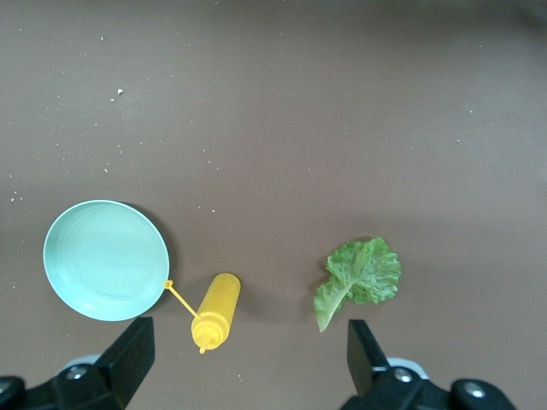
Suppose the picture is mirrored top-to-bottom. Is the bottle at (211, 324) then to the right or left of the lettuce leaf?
Left.

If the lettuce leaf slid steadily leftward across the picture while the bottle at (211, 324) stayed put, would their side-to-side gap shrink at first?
Yes.

